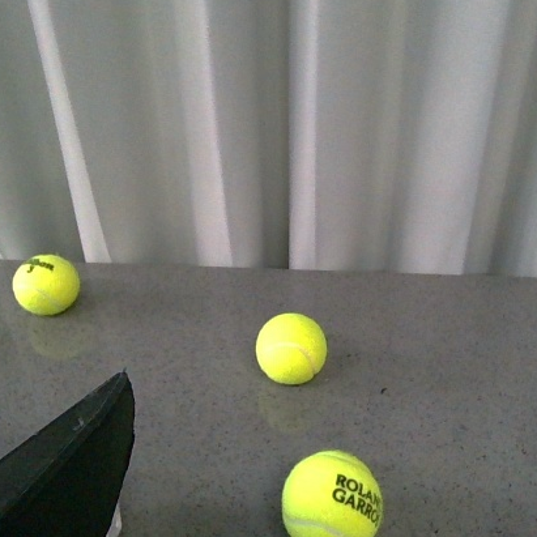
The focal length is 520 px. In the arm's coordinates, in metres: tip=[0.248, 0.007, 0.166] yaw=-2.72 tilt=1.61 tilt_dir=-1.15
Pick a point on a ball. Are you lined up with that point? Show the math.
Ball: at (332, 504)
Going straight down, the gripper lands: below the image
Error right in the image ≈ 0.006 m
Error up in the image ≈ 0.145 m
Image right, in the arm's axes = (cos(yaw), sin(yaw)) = (cos(-2.72), sin(-2.72)) = (-0.912, -0.409)
Image up, in the arm's axes = (-sin(yaw), cos(yaw)) = (0.409, -0.912)
Move = error right · image right + error up · image up = 0.006 · (-0.912, -0.409) + 0.145 · (0.409, -0.912) = (0.054, -0.135) m
Goal = tip + move = (0.248, 0.007) + (0.054, -0.135) = (0.302, -0.128) m
Length of the move = √(0.054² + (-0.135)²) = 0.145 m
Lined up (within 0.02 m)? 0.145 ≥ 0.02, so no
